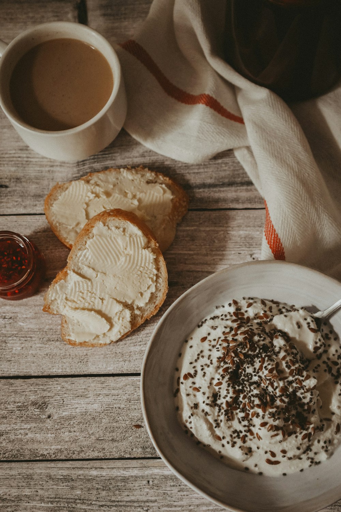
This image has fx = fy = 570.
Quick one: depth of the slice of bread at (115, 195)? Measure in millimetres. Approximately 448 mm
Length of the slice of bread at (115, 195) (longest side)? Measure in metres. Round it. Approximately 0.11 m
